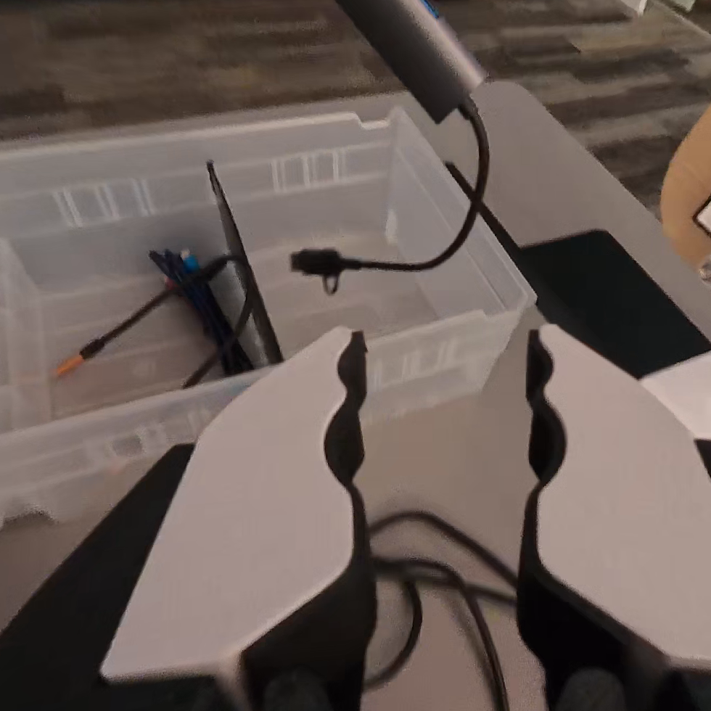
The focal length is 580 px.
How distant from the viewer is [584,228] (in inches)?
20.55

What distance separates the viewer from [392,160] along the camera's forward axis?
1.533 ft

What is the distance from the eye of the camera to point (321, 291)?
46.7 centimetres

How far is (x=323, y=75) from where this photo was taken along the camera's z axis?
86.97 inches

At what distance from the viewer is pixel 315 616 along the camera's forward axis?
70mm

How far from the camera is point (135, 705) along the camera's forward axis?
63mm

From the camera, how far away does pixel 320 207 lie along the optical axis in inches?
18.89
